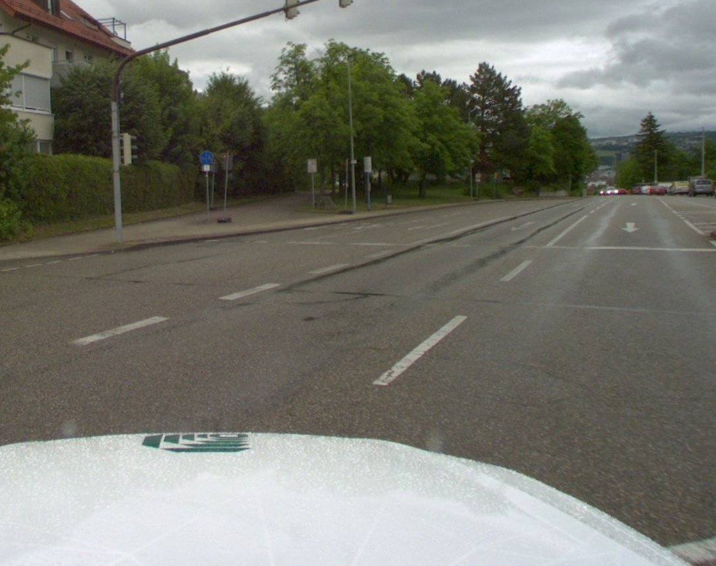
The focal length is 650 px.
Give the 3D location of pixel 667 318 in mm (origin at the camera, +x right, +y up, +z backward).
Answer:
(3143, -296, -8173)

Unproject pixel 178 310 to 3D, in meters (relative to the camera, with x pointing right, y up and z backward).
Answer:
(-2.27, -0.37, -8.00)

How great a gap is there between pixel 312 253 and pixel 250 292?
5.59 metres

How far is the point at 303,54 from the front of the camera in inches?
1456

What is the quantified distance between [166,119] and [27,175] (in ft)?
57.4

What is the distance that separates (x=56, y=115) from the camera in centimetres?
2571

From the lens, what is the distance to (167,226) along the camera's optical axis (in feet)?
76.8

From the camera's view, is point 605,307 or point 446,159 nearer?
point 605,307

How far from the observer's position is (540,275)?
11389 mm

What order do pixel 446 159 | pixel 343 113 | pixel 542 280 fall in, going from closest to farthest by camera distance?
pixel 542 280 < pixel 343 113 < pixel 446 159

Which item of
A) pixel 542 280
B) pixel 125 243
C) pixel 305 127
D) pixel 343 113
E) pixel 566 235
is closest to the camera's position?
pixel 542 280

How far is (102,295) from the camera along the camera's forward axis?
9.04m

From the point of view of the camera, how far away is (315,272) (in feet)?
38.5

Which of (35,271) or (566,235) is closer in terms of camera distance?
(35,271)

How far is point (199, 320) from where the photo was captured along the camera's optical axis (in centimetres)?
751

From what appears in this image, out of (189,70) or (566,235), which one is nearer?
(566,235)

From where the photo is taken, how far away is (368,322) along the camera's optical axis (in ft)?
25.0

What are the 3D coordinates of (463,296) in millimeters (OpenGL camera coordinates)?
(1279, -133, -9393)

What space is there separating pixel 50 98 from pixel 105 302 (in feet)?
68.8

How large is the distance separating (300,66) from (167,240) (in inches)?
878

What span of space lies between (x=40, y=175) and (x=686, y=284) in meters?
16.6

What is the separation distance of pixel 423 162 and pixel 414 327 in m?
51.2

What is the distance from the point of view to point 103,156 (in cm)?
2468
